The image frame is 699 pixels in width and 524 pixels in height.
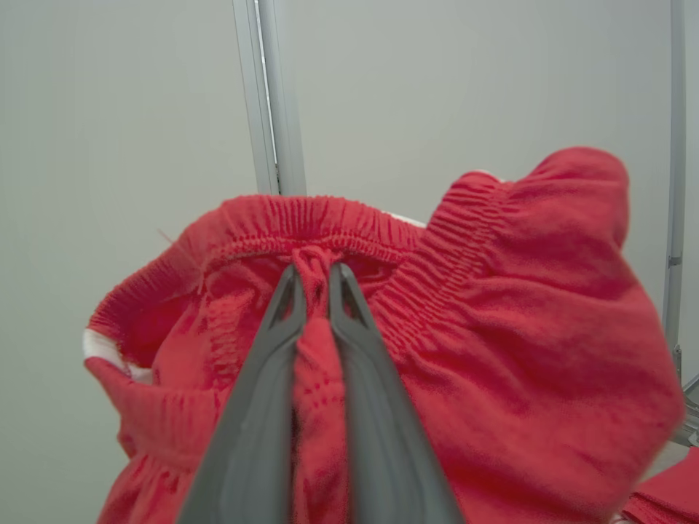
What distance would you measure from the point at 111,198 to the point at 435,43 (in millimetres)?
530

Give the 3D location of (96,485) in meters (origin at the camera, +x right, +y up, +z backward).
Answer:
(-0.318, -0.284, -0.421)

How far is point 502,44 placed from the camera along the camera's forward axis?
2.057ft

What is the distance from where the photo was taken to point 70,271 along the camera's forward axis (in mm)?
385

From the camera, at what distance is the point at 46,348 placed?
38.1 cm

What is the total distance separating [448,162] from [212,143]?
38.4cm

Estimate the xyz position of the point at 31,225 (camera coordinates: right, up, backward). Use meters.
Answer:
(-0.355, 0.041, -0.365)

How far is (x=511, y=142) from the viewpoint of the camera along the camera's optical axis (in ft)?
2.19

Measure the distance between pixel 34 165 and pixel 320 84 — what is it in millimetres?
368

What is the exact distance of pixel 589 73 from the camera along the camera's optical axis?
0.74 m

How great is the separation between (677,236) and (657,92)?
15.00 inches

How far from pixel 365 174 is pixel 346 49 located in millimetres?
182

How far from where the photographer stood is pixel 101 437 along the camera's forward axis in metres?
0.42

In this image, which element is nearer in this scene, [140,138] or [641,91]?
[140,138]

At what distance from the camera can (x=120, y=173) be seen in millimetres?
402

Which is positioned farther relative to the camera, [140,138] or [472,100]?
[472,100]

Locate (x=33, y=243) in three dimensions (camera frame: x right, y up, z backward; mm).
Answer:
(-353, 20, -367)

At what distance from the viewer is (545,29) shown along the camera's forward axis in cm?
66.8

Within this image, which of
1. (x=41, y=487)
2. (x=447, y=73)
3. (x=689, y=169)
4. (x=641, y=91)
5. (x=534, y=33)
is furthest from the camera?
(x=689, y=169)

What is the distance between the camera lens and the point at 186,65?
42.2cm

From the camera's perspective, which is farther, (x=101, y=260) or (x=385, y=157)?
(x=385, y=157)

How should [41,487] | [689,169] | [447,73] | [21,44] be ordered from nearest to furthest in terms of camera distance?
1. [21,44]
2. [41,487]
3. [447,73]
4. [689,169]

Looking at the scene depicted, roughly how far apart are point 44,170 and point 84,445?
332mm
